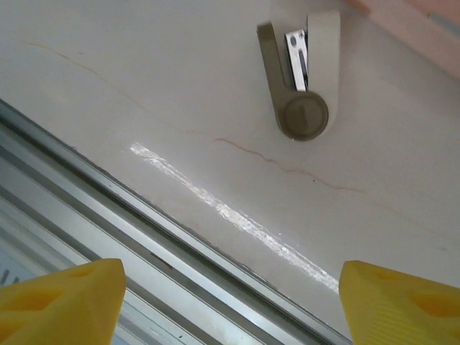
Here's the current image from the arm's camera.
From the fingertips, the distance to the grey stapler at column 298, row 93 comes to 9.9 cm.
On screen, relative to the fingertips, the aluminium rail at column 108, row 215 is higher.
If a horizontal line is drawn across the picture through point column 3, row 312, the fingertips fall above it.
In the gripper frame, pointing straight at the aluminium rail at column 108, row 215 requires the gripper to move down.
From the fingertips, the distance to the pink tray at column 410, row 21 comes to 15.7 cm.
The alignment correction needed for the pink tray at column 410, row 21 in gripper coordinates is 9.4 cm to the right and 7.7 cm up.
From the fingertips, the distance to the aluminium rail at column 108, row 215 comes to 14.1 cm.
